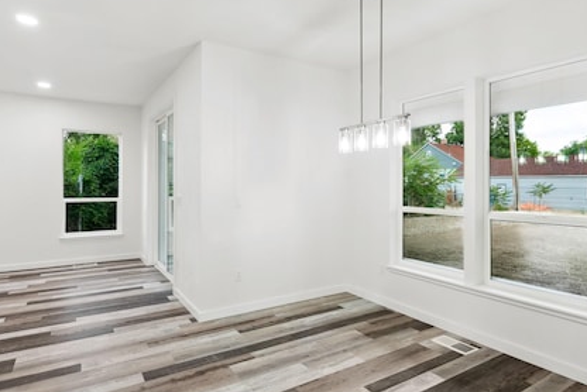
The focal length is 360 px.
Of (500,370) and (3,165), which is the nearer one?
(500,370)

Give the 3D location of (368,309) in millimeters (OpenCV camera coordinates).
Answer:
(837, 1239, 3949)

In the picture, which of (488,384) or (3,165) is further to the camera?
(3,165)

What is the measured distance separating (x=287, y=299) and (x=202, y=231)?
1.27 meters

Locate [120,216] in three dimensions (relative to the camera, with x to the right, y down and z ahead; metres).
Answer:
(-3.07, 0.36, 6.61)

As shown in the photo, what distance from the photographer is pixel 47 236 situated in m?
6.04

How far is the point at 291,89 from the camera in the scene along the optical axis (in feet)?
13.8

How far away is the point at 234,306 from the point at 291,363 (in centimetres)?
122

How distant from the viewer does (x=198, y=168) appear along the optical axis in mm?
3738

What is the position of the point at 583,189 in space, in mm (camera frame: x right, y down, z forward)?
(2128, -49, 2554)

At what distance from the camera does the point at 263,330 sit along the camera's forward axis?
3419mm

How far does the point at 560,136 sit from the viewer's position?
2.69m

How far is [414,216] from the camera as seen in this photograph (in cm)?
387

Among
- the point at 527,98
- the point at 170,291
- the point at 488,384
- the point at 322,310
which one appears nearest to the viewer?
the point at 488,384

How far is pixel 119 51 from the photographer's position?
12.9ft

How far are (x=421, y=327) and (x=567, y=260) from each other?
1.38 m

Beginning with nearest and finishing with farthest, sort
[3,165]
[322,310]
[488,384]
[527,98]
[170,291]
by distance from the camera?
1. [488,384]
2. [527,98]
3. [322,310]
4. [170,291]
5. [3,165]

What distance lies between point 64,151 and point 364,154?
5.03 meters

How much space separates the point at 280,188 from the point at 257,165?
38 centimetres

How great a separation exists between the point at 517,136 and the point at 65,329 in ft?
14.6

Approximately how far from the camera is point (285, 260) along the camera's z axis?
4202mm

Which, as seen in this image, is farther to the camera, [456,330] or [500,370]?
[456,330]

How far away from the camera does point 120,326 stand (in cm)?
357
